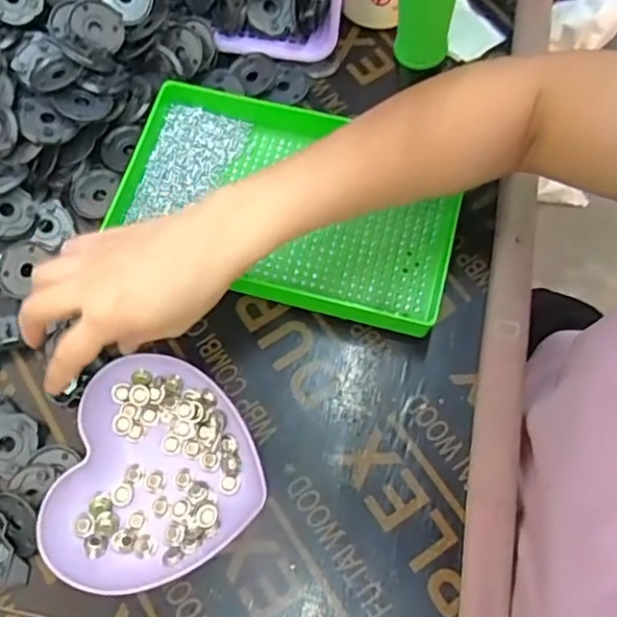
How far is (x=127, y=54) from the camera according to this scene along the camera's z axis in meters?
0.506

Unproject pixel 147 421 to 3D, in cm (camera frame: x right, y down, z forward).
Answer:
(-11.1, 7.8, 43.2)

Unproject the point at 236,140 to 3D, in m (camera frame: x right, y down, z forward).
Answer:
(-0.057, -0.133, 0.496)

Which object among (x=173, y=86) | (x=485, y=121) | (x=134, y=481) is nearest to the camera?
(x=485, y=121)

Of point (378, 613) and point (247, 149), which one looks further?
point (247, 149)

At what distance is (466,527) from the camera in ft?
1.336

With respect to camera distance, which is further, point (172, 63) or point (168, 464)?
point (172, 63)

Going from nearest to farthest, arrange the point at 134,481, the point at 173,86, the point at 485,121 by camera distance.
1. the point at 485,121
2. the point at 134,481
3. the point at 173,86

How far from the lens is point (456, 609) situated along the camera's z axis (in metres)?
0.390

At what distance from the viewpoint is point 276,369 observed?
1.474 ft

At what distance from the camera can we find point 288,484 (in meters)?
0.419

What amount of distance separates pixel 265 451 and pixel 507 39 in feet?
1.317

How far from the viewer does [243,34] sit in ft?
1.761

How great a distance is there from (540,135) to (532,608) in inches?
10.77

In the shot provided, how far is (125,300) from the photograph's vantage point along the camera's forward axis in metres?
0.360

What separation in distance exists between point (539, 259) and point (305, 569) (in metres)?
0.932

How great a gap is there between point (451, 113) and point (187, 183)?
208mm

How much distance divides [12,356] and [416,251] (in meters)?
0.308

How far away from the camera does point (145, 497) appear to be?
1.361 ft

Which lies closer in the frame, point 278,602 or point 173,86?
point 278,602

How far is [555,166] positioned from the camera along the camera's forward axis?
38.5 cm

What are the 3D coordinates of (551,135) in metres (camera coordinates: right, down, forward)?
(0.144, -0.102, 0.372)

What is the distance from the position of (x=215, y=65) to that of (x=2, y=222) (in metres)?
0.213
